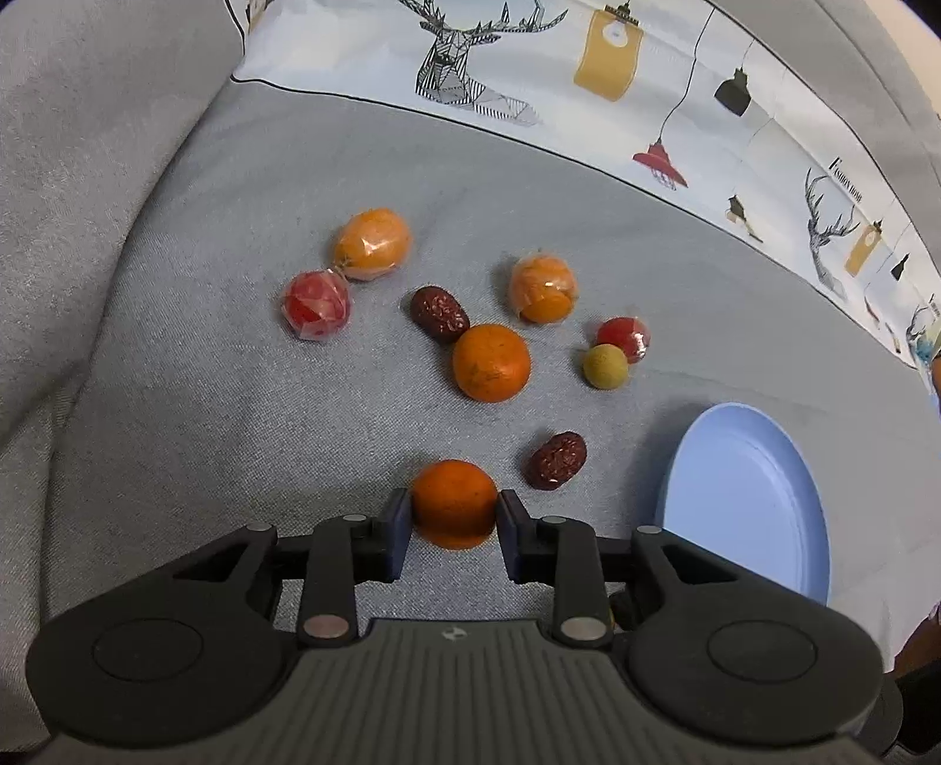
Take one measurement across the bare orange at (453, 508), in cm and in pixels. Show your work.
Actual size ≈ 3.1 cm
Endpoints: (453, 459), (453, 549)
Apparent size = 549 - 459 = 90 px
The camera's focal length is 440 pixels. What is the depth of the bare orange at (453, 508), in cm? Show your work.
Depth = focal length · actual size / apparent size = 440 · 3.1 / 90 = 15.2 cm
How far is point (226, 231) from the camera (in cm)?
20.5
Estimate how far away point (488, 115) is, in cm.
33.8
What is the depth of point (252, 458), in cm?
16.7
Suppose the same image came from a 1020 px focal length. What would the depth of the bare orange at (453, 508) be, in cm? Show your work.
Depth = focal length · actual size / apparent size = 1020 · 3.1 / 90 = 35.1 cm
